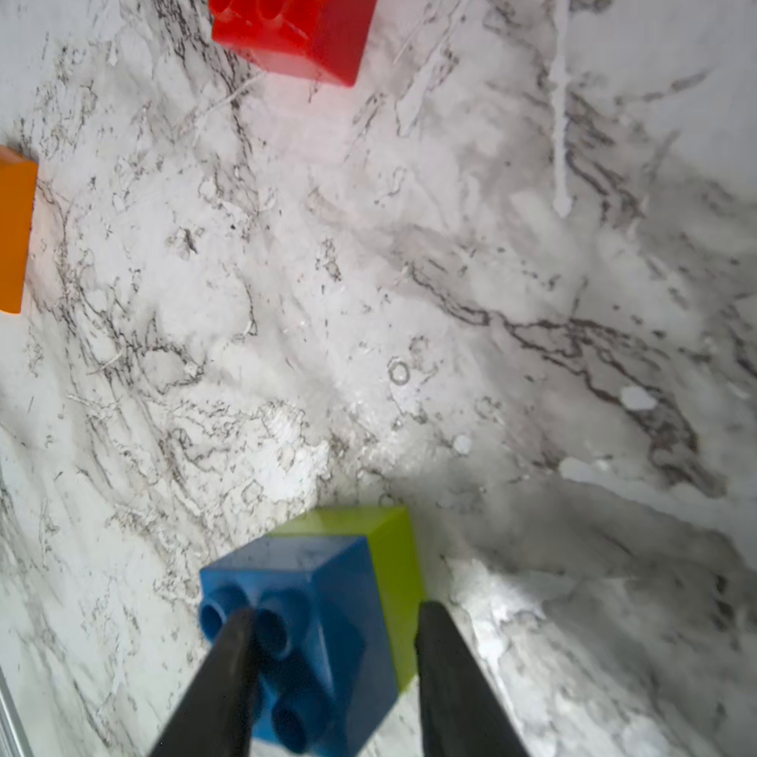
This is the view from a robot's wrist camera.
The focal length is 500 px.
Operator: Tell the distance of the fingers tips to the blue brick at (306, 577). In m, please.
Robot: roughly 0.018 metres
